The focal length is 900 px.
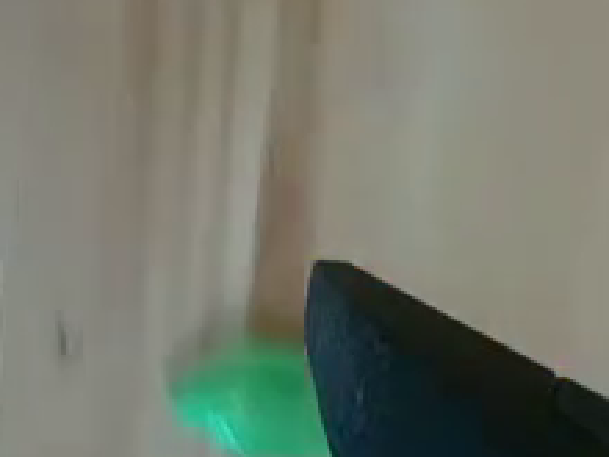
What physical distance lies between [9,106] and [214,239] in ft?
0.216

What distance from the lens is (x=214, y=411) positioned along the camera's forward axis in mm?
255

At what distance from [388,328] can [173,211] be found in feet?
0.511

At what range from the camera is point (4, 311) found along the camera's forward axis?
24.3 centimetres

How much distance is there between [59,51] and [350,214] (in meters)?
0.089

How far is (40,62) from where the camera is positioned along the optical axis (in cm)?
22.1

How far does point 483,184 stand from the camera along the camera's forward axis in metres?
0.253

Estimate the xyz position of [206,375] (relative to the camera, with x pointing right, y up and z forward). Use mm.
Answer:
(-28, -41, 253)

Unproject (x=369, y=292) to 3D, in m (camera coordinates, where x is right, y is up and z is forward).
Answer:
(0.006, -0.007, 0.102)

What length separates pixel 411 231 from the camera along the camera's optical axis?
0.835ft

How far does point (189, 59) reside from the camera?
22.7cm

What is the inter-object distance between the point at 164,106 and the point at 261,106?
0.082 feet

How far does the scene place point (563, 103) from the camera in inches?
9.81

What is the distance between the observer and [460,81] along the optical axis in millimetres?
242

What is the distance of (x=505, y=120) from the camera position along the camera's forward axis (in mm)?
248

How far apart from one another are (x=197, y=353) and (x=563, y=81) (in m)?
0.120

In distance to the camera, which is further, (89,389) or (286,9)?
(89,389)

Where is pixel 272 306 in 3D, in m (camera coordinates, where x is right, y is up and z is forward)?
(-0.010, -0.021, 0.255)

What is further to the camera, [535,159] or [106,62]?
[535,159]

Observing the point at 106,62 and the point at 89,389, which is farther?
the point at 89,389

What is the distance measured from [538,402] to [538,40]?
0.587 ft
